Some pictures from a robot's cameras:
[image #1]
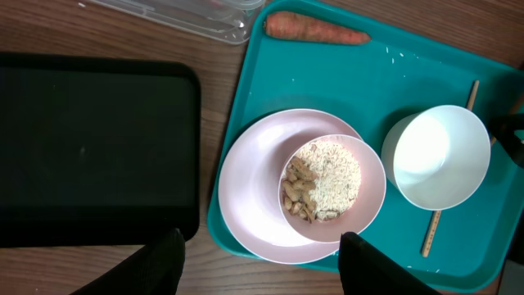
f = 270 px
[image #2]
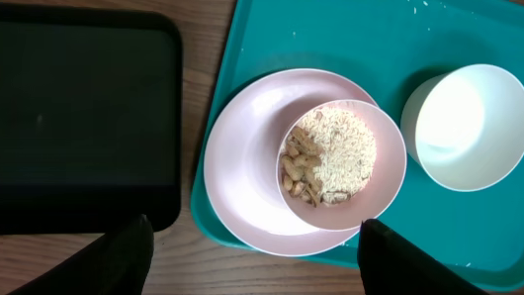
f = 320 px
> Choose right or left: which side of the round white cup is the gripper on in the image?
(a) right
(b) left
(b)
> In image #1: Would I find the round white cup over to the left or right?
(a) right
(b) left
(a)
